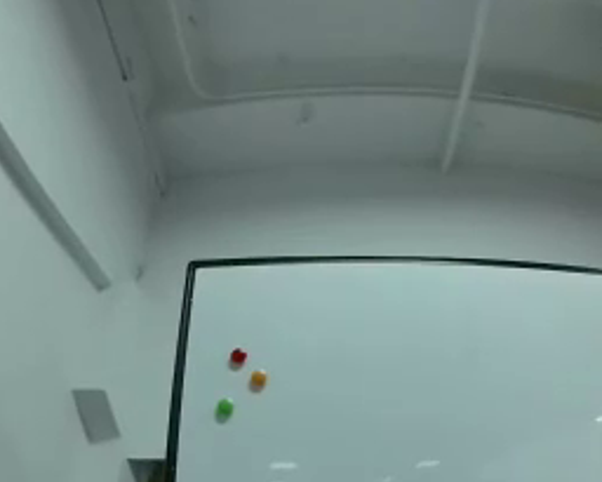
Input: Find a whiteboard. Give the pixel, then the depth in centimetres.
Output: (429, 407), 56.2 cm
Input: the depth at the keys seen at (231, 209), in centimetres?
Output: This photo doesn't show any keys.
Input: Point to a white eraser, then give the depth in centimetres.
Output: I don't see the white eraser anywhere in the frame.
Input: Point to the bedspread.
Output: I'd need a view that shows the bedspread, and this one doesn't.
